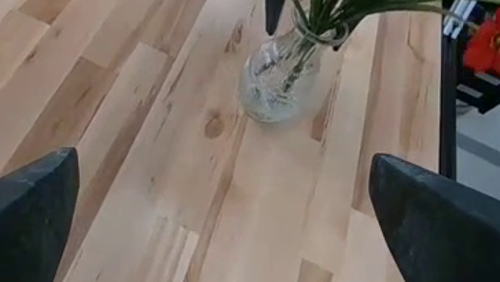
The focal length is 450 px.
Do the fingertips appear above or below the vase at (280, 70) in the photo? Below
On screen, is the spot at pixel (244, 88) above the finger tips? Yes
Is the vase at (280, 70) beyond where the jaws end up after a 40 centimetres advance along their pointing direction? No
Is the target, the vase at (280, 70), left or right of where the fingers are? Right
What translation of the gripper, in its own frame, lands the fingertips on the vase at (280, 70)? 7.5 centimetres to the right / 6.7 centimetres down / 31.4 centimetres forward
